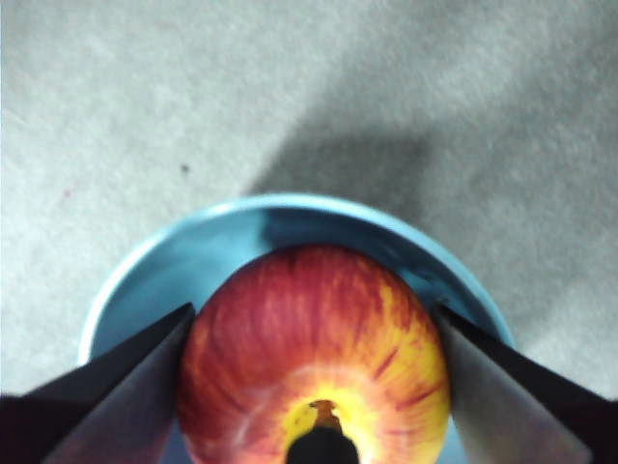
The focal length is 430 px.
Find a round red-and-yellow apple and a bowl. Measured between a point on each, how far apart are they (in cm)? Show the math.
Round red-and-yellow apple: pixel (314, 335), depth: about 9.5 cm
Bowl: pixel (183, 263), depth: about 13.4 cm
Gap in the image plane: about 4.2 cm
Depth gap = 13.4 - 9.5 = 3.9 cm
Straight-line distance = sqrt(gap in the image plane^2 + depth gap^2) = sqrt(4.2^2 + 3.9^2) = 5.7 cm
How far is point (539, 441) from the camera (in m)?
0.08
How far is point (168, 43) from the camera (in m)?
0.15
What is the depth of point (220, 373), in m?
0.10
